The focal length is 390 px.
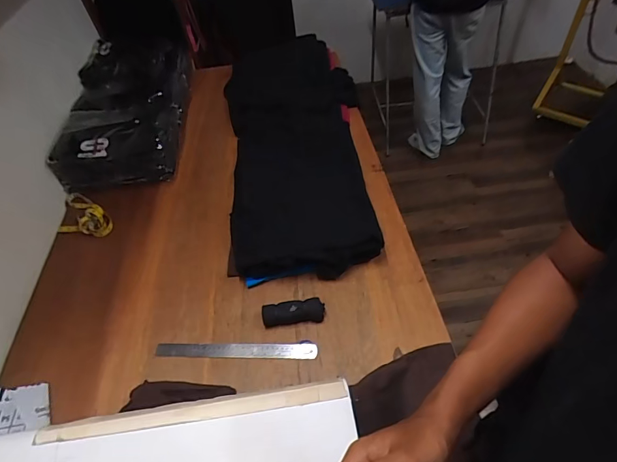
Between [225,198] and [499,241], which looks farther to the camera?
[499,241]

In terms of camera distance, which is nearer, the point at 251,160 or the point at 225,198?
the point at 225,198

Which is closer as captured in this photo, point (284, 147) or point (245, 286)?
point (245, 286)

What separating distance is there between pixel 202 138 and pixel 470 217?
58.35 inches

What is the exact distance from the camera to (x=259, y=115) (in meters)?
1.247

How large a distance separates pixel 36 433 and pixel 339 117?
1.053m

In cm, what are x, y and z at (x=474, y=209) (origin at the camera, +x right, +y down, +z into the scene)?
(92.0, -12.1, 210.6)

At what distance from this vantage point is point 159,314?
2.806 feet

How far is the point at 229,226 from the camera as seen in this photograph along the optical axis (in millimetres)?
992

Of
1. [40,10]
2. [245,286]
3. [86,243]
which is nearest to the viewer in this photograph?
[245,286]

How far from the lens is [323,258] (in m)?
0.827

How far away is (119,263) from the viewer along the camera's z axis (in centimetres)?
94.3

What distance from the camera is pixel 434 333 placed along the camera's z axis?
2.527 feet

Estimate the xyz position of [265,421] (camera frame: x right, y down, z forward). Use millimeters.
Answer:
(-59, 263, 533)

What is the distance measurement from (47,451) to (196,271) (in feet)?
1.480

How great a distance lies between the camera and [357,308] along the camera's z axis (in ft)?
2.720

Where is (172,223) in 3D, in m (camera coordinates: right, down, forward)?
(-0.348, -0.019, 0.999)

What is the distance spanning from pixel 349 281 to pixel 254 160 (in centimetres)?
55.2

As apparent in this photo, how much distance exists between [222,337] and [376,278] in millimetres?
354

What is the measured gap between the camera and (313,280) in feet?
2.868

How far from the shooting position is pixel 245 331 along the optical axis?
80.6 cm

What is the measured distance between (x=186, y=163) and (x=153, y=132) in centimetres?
15.7

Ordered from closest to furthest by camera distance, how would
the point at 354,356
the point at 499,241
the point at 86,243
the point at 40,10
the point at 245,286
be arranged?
the point at 354,356 → the point at 245,286 → the point at 86,243 → the point at 40,10 → the point at 499,241
